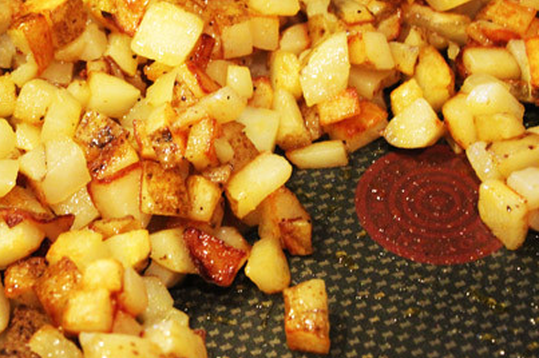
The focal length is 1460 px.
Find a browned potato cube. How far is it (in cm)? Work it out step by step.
Location: (306, 317)
Edges: (304, 282), (309, 351)
Size in pixels = √((309 − 304)² + (351 − 282)²) = 69 px
Actual size ≈ 1.8 cm
Distance from the camera = focal length × actual size / size in pixels = 1460 × 1.8 / 69 = 38.1 cm
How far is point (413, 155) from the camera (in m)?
0.41
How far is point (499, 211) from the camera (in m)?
0.39
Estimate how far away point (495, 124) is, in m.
0.40
